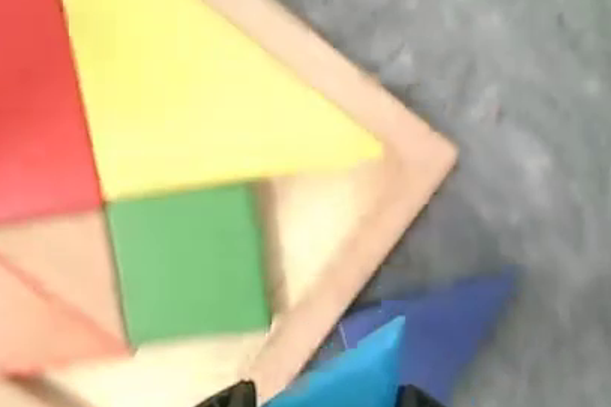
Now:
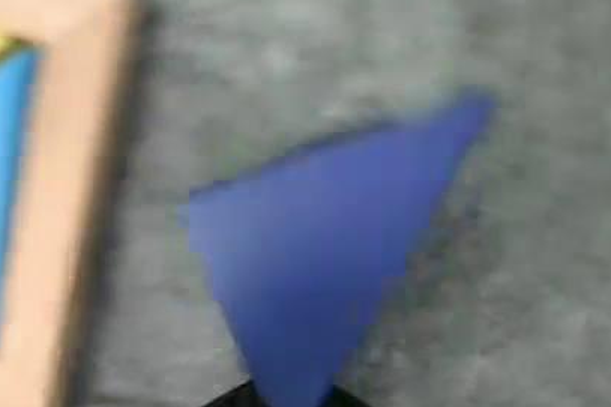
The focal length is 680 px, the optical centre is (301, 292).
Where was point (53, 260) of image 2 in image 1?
[350, 272]
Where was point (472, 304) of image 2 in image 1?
[562, 383]
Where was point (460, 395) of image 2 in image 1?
out of view
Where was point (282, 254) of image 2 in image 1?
[483, 316]
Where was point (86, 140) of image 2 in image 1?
[404, 213]
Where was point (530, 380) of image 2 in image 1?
out of view
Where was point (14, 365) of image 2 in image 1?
[291, 327]
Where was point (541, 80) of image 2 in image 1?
out of view
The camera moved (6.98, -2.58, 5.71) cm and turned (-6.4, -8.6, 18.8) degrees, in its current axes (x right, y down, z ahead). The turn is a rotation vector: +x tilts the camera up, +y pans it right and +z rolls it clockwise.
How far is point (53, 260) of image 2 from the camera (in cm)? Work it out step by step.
Match in image 1: (350, 272)
Lens distortion: small
Without the rotation = (350, 272) rotated by (6.4, 8.6, -18.8) degrees = (432, 163)
Shift in x = 432 - 53 = 379 px
Pixels from centre = 432 - 301 = 131 px
Depth = (focal length * move right - pixels from centre * move ahead) / shift = (680 * 6.98 - 131 * 5.71) / 379 = (4746.4 - 748.01) / 379 = 3998.39 / 379 = 10.5 cm
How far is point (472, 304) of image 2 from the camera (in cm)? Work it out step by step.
Match in image 1: (562, 383)
Lens distortion: small
Without the rotation = (562, 383) rotated by (6.4, 8.6, -18.8) degrees = (689, 199)
Shift in x = 689 - 472 = 217 px
Pixels from centre = 689 - 301 = 388 px
Depth = (focal length * move right - pixels from centre * move ahead) / shift = (680 * 6.98 - 388 * 5.71) / 217 = (4746.4 - 2215.48) / 217 = 2530.92 / 217 = 11.7 cm
